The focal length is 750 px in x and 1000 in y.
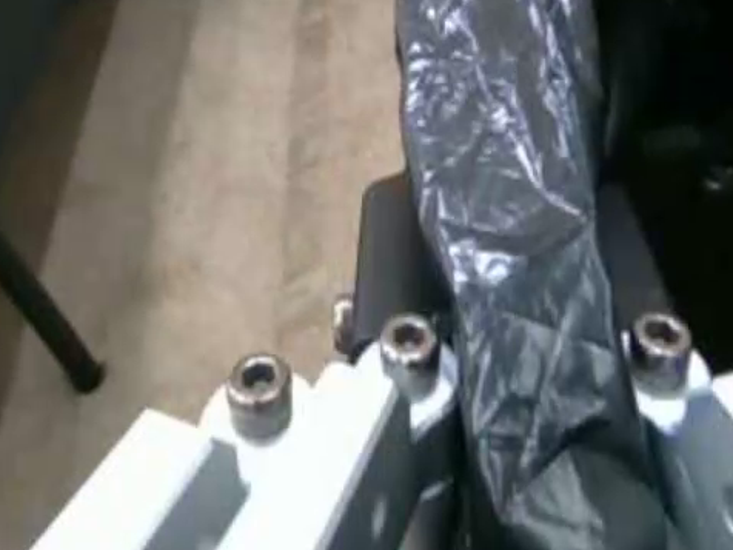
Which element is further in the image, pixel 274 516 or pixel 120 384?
pixel 120 384

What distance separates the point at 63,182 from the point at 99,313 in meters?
0.22

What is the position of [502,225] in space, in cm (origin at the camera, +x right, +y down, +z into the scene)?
(1.8, -0.5, 9.6)

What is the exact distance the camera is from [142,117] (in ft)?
3.18

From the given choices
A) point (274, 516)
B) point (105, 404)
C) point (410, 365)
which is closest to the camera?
point (274, 516)

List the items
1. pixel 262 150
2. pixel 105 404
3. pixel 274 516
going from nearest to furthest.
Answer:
pixel 274 516 → pixel 105 404 → pixel 262 150

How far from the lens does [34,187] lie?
967 mm

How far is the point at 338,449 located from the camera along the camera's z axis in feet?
0.27

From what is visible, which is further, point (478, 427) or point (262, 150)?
point (262, 150)

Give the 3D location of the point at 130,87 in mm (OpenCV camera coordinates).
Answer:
(-319, -193, 1024)

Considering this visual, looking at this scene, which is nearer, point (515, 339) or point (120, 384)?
point (515, 339)

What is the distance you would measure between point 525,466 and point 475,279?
0.060ft

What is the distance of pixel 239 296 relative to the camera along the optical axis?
2.411ft

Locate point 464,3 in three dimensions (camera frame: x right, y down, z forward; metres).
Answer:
(0.014, -0.030, 0.108)

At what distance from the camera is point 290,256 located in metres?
0.74

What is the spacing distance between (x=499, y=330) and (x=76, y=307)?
78.6 centimetres

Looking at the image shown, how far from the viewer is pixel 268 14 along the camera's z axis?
1.00 metres

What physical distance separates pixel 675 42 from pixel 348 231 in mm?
559

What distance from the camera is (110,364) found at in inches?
29.41

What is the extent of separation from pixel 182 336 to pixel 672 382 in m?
0.68

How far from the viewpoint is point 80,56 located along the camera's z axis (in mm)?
1123

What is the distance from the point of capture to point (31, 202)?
94.6 centimetres
